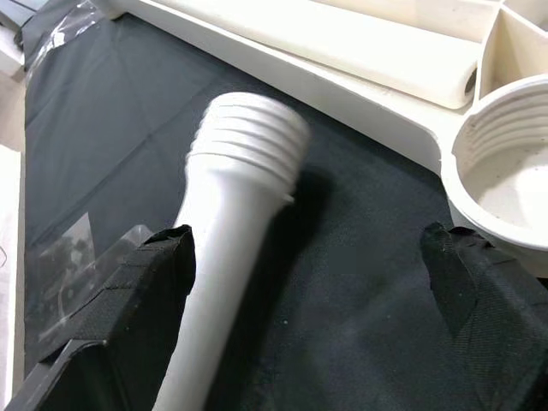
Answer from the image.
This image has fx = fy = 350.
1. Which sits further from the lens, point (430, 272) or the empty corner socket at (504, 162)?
the empty corner socket at (504, 162)
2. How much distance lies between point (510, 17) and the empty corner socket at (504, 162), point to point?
roughly 4.7 cm
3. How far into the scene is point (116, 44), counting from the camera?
roughly 37.9 cm
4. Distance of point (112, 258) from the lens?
roughly 22.0 cm
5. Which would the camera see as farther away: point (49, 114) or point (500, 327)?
point (49, 114)
